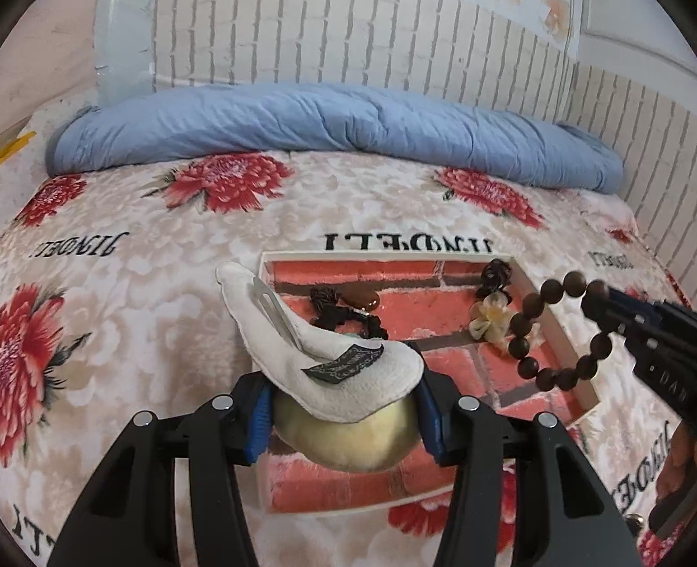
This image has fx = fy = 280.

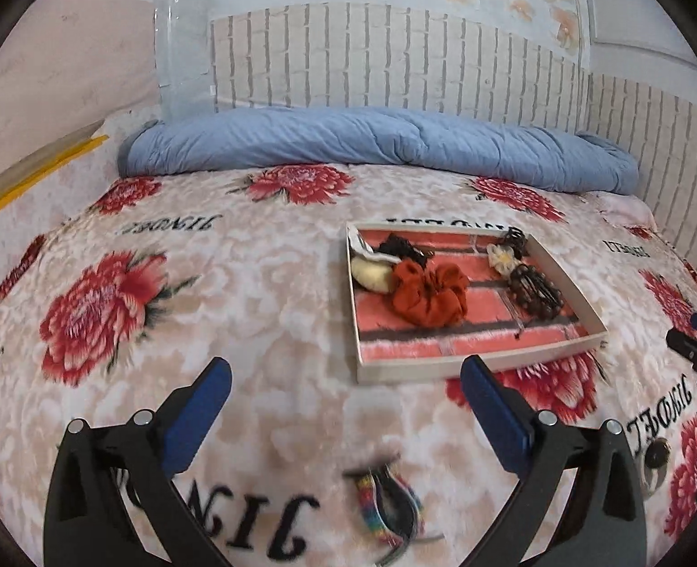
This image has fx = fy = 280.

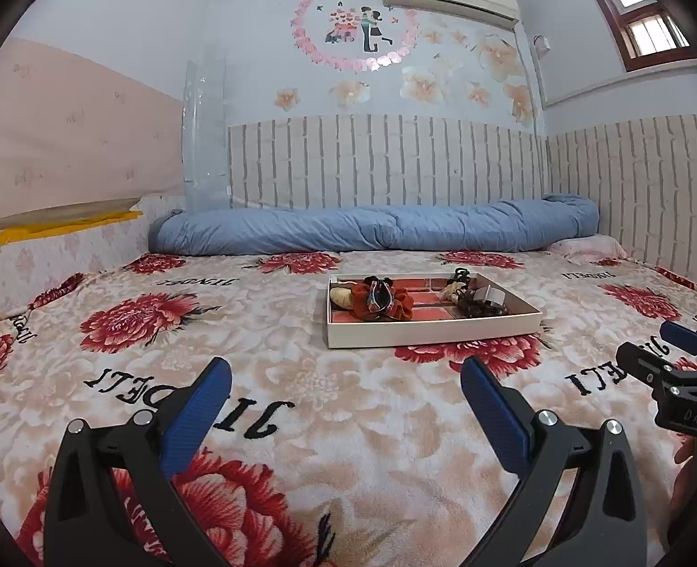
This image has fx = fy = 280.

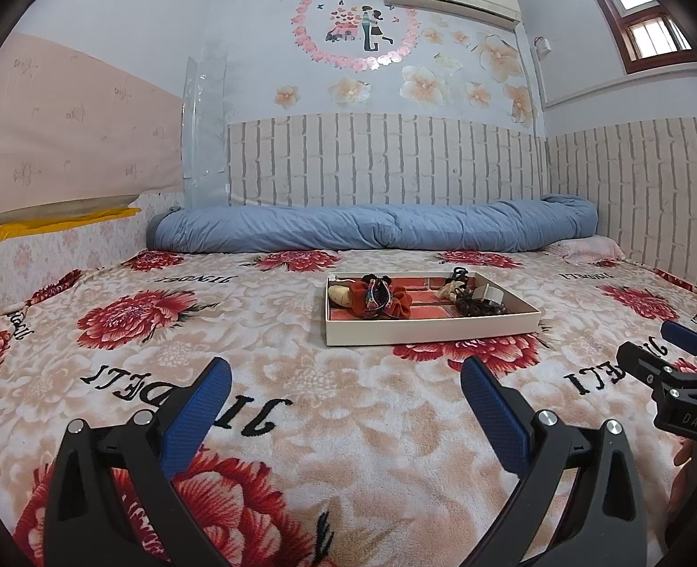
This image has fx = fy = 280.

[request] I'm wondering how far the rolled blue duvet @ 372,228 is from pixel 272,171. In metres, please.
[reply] 0.696
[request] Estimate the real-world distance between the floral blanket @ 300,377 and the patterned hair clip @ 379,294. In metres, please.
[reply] 0.188
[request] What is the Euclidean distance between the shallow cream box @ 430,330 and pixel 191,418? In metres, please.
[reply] 0.323
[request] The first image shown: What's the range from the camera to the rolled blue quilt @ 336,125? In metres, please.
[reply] 0.569
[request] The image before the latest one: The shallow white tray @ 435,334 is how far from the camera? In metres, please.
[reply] 0.357
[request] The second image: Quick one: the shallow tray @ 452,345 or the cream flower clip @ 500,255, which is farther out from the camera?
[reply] cream flower clip
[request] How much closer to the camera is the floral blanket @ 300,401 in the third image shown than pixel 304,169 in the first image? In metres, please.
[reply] 0.276
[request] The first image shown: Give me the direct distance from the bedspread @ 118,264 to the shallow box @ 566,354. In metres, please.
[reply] 0.581
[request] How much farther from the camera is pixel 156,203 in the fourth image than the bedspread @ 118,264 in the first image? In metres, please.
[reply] 0.731
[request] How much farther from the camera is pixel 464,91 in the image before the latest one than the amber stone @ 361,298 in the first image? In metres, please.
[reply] 0.888
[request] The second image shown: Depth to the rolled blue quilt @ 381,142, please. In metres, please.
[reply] 0.708
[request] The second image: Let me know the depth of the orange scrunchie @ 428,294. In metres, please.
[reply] 0.291
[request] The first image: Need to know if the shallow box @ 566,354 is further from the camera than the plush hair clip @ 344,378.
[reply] yes
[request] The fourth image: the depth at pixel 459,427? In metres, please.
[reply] 0.210
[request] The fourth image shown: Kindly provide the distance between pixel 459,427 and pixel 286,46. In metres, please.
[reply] 1.739
